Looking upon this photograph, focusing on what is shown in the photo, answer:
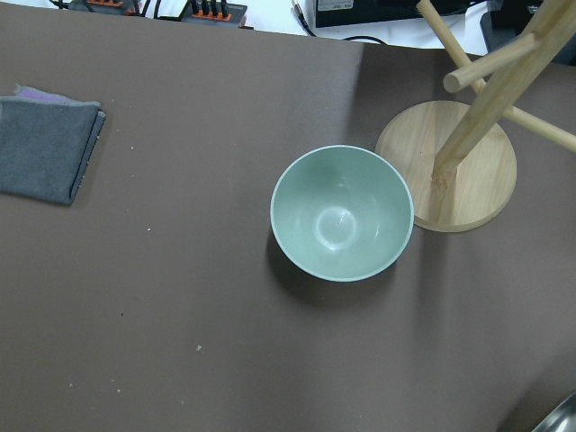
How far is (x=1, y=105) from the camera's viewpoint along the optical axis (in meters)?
0.500

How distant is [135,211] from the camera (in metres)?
0.466

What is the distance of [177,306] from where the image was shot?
434 mm

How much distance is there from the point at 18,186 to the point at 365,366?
42.8cm

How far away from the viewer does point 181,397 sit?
1.340 ft

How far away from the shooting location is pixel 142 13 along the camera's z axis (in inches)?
23.19

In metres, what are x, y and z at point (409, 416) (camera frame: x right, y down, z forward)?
(0.113, 0.190, 0.392)

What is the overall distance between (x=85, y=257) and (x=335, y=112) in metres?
0.325

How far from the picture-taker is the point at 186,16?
0.601 metres

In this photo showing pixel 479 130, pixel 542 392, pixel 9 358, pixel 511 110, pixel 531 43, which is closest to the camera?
pixel 531 43

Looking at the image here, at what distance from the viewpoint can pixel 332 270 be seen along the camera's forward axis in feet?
1.329

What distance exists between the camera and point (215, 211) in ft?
1.511

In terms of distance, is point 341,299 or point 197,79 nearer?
point 341,299

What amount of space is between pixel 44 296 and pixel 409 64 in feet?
1.609

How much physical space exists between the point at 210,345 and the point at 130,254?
132 mm

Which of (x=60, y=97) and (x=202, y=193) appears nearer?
(x=202, y=193)

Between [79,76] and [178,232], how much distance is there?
0.810 feet

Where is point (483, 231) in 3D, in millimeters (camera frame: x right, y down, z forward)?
(205, 18, 438)

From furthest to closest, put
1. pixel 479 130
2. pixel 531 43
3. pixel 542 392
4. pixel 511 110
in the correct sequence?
1. pixel 542 392
2. pixel 479 130
3. pixel 511 110
4. pixel 531 43

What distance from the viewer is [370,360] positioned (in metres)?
0.409

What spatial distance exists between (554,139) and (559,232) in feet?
0.583

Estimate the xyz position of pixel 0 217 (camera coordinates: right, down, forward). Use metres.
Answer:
(-0.329, 0.003, 0.473)

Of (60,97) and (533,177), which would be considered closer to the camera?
(533,177)
